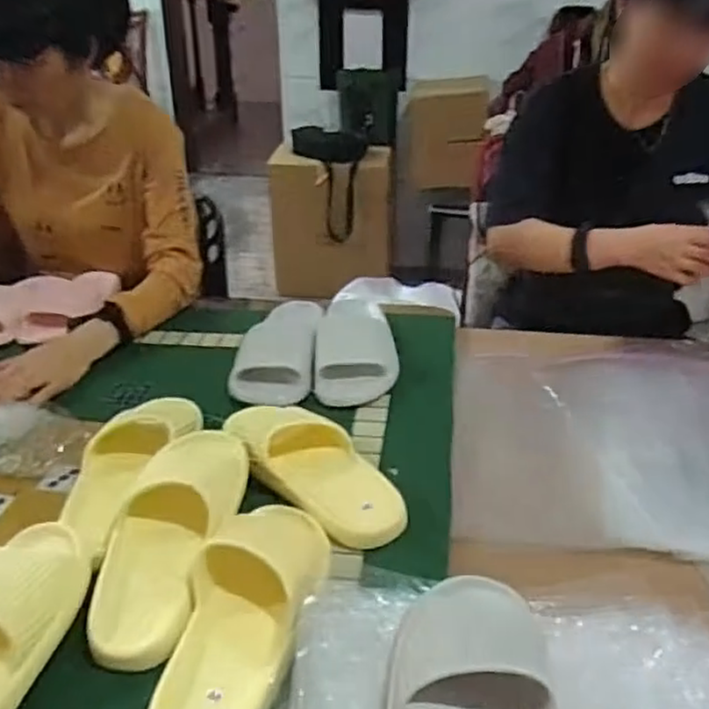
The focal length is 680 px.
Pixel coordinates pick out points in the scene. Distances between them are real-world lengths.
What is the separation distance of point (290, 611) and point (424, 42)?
2.092m

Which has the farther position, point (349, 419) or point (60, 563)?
point (349, 419)

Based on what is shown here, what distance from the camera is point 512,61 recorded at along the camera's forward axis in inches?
88.45

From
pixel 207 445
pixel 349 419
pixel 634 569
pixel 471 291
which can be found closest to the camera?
pixel 634 569

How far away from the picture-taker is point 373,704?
1.578ft

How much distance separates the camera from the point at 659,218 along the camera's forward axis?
105.6 centimetres

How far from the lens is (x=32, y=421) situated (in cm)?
80.9

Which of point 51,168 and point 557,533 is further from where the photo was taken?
point 51,168

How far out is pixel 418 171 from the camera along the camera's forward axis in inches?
94.63

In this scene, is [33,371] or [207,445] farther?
[33,371]

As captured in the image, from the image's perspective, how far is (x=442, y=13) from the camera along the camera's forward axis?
2.183 metres

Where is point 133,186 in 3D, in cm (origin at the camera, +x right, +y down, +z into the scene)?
(-34.6, -26.3, 107.2)

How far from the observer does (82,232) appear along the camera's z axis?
1123mm

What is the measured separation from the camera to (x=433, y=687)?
472 mm

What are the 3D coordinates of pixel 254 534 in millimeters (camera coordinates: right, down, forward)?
(-91, 164, 623)

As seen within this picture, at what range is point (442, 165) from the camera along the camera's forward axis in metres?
2.405

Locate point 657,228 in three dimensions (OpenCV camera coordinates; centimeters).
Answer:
(40.4, -16.8, 91.2)

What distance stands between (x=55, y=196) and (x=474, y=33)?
1.622m

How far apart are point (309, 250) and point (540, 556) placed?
175.6 centimetres

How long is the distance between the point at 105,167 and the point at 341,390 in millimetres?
558

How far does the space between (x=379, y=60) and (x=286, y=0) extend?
0.346 meters

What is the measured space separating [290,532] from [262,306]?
0.572 meters

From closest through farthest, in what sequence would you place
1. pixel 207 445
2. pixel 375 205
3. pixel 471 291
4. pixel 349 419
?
pixel 207 445
pixel 349 419
pixel 471 291
pixel 375 205
